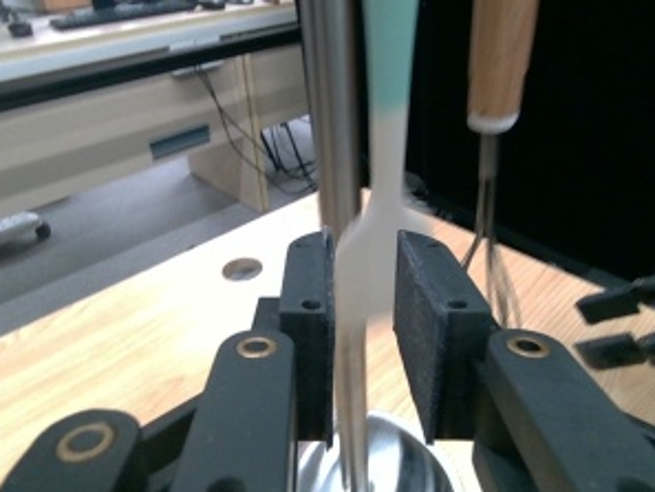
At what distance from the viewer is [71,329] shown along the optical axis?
1.595 feet

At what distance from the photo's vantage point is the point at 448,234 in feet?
1.969

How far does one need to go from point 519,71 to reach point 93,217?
1.982 metres

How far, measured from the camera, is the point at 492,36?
0.455 feet

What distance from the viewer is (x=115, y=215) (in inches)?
73.85

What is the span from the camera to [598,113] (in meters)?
1.049

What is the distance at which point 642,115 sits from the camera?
98.9 cm

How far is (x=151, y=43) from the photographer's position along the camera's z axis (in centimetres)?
128.9

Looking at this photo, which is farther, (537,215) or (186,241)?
(186,241)

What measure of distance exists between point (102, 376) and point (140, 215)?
1.548 metres

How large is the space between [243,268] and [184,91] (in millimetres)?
1074

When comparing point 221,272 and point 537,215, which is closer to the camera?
point 221,272

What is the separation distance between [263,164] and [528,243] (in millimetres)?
932

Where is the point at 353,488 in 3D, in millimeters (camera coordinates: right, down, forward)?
(17, 157, 308)

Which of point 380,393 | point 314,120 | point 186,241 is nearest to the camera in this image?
point 314,120

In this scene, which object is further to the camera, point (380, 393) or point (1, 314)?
point (1, 314)

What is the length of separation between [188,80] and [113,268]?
0.663 meters

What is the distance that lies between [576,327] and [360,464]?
0.272m

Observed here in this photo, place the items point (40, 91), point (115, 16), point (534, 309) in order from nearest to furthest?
point (534, 309), point (40, 91), point (115, 16)

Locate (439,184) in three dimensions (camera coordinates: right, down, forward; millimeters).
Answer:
(323, -178, 1386)

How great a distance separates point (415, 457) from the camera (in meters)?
0.347

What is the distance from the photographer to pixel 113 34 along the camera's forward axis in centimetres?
125.3

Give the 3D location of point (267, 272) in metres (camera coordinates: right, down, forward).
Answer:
(-0.069, 0.031, 0.554)
